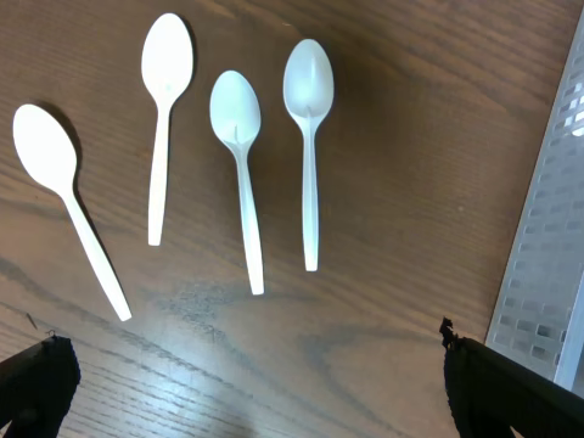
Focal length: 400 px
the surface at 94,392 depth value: 27 cm.
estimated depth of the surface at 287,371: 29 cm.
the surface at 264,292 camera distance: 29 cm.
